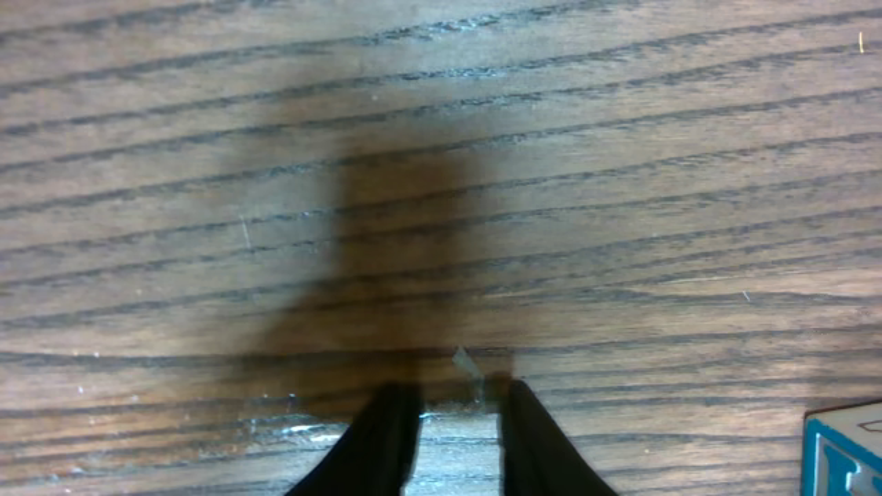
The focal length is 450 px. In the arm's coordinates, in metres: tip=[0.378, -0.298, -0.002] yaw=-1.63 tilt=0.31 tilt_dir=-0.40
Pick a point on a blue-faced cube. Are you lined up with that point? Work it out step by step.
Blue-faced cube: pixel (844, 431)
Going straight down, the gripper lands at: (436, 398)
Offset right in the image: about 0.093 m
Offset up in the image: about -0.008 m
Image right, in the arm's axes = (cos(yaw), sin(yaw)) = (cos(-1.63), sin(-1.63)) = (-0.059, -0.998)
Image up, in the arm's axes = (-sin(yaw), cos(yaw)) = (0.998, -0.059)
Move = offset right * image right + offset up * image up = 0.093 * (-0.059, -0.998) + (-0.008) * (0.998, -0.059) = (-0.013, -0.092) m
New position = tip + move = (0.378, -0.298) + (-0.013, -0.092) = (0.365, -0.390) m
Length of the move = sqrt((-0.013)^2 + (-0.092)^2) = 0.093 m
Lined up (within 0.02 m)? 0.093 >= 0.02, so no
